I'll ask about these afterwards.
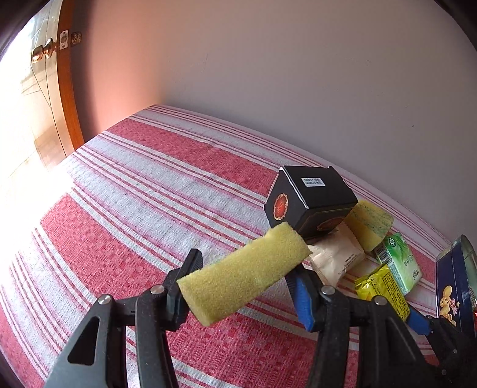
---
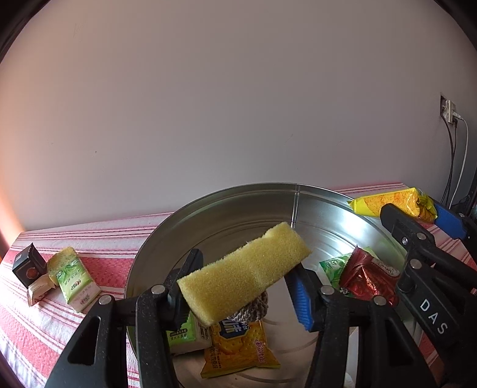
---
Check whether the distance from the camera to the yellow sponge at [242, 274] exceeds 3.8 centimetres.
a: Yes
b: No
a
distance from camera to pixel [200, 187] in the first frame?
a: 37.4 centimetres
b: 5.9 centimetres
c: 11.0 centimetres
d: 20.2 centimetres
d
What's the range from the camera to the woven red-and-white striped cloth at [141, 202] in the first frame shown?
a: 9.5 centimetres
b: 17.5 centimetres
b
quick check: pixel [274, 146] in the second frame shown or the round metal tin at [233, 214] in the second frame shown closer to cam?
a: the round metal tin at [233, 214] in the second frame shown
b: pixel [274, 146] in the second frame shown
a
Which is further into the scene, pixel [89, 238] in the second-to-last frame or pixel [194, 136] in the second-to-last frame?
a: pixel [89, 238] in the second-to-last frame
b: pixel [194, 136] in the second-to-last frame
b
